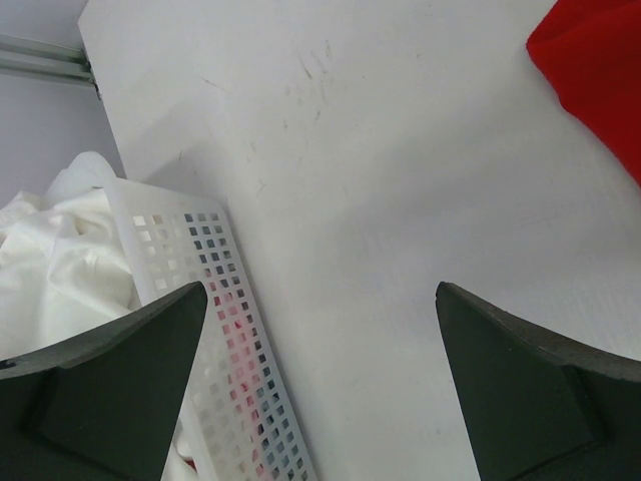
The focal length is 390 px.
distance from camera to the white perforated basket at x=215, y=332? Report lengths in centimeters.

26.7

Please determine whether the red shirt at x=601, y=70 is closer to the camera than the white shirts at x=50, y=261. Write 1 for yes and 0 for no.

1

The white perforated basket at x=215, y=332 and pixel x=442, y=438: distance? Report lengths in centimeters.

16.1

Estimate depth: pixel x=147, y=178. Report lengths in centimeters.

40.3

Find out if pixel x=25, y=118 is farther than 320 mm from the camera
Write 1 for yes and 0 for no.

1

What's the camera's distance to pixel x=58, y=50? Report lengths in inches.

18.1

